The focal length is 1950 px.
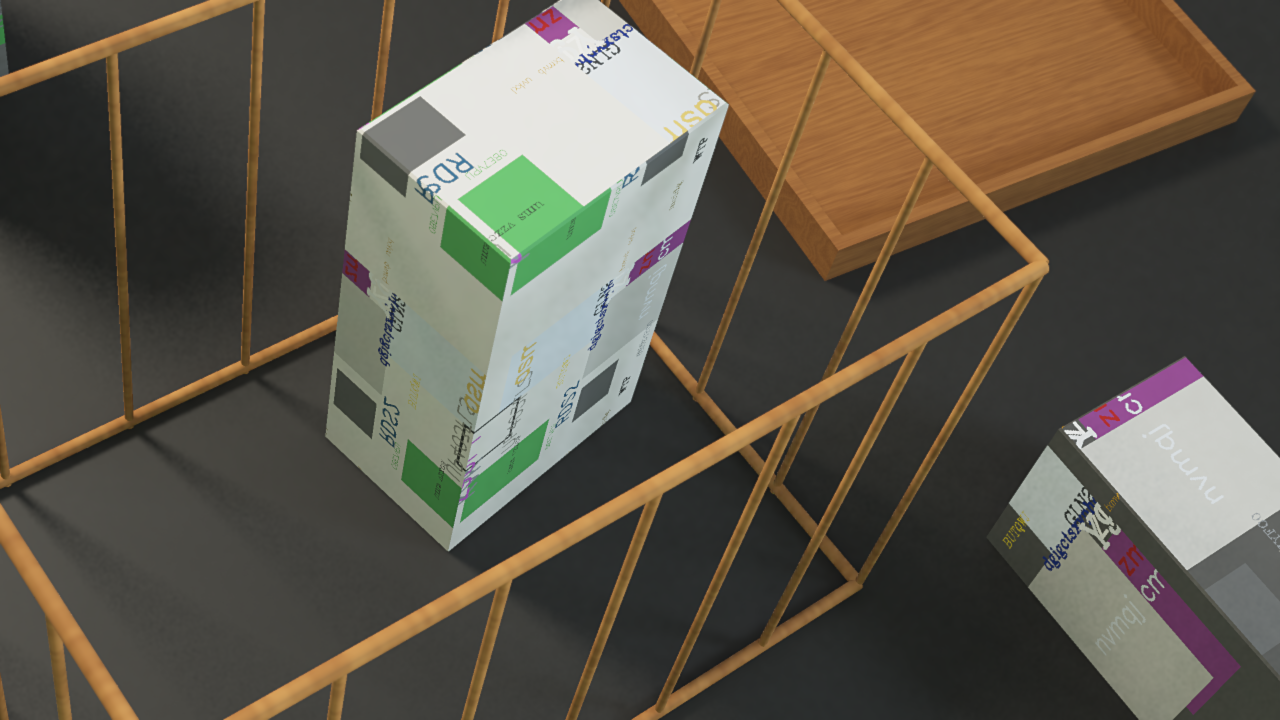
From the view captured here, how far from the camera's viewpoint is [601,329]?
632 millimetres

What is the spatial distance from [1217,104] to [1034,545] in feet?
0.832

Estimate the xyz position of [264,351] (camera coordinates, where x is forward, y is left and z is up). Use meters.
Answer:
(0.692, 0.133, 0.003)

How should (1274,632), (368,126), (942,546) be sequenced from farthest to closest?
1. (942,546)
2. (1274,632)
3. (368,126)

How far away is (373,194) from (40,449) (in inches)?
6.90

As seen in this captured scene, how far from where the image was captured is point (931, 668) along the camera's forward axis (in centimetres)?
67.5

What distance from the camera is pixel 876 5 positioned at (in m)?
0.856

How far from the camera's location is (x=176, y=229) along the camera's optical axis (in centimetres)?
72.1

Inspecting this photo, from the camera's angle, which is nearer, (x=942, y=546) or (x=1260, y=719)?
(x=1260, y=719)

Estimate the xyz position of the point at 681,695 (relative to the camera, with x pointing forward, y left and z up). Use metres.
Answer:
(0.645, -0.014, -0.111)

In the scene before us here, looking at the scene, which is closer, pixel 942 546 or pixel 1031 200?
pixel 942 546

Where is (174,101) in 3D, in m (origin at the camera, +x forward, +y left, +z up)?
(0.755, 0.180, 0.100)

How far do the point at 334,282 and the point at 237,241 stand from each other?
1.56 inches

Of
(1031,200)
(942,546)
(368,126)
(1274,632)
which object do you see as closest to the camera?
(368,126)

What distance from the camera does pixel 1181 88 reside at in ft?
2.828

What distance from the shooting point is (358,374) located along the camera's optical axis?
637 millimetres

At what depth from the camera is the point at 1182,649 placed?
2.110 ft

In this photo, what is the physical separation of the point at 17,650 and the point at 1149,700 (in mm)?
376

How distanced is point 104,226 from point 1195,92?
47.1cm

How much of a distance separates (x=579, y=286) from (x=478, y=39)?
0.808 ft

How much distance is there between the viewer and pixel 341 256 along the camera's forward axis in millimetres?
728

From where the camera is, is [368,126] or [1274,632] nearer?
[368,126]

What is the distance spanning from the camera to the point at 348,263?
599mm
